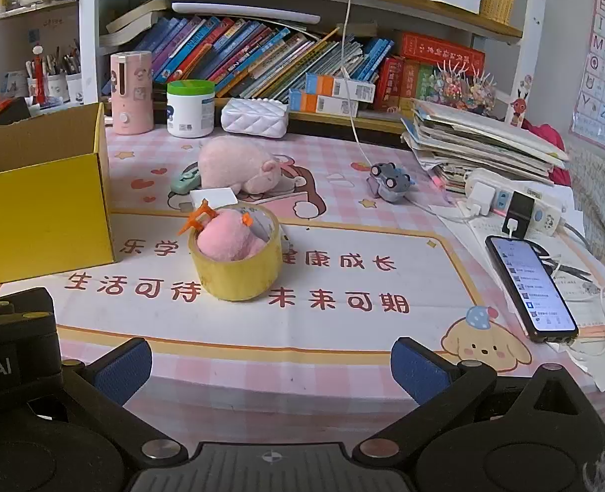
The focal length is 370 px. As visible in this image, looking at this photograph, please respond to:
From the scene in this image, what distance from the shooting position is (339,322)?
0.325 meters

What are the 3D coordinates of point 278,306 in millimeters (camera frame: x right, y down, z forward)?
(-21, 54, 331)

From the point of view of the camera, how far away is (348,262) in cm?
40.2

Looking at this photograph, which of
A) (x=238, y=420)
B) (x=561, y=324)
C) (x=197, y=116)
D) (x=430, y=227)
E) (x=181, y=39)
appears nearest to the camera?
(x=238, y=420)

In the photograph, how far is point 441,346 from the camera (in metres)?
0.315

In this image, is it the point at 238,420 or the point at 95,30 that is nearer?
the point at 238,420

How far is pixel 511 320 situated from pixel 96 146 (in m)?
0.450

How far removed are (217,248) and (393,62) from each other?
26.27 inches

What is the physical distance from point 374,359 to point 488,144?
463 millimetres

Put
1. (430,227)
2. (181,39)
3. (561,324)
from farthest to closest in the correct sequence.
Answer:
1. (181,39)
2. (430,227)
3. (561,324)

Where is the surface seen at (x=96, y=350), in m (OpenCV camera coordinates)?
(-0.163, 0.084, 0.256)

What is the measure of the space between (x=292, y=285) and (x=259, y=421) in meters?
0.141

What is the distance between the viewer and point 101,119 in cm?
38.7

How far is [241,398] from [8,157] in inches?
17.97

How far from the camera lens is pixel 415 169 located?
679mm

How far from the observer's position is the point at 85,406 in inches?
2.41

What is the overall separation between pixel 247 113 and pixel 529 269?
54.0 cm

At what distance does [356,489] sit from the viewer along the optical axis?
4.6 cm

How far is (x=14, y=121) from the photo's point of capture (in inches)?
26.05

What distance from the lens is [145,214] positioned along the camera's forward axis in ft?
1.395

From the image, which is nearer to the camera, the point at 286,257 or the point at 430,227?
the point at 286,257

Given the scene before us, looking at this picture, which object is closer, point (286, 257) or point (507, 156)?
point (286, 257)

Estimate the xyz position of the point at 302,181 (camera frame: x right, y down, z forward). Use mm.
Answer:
(0, -98, 558)
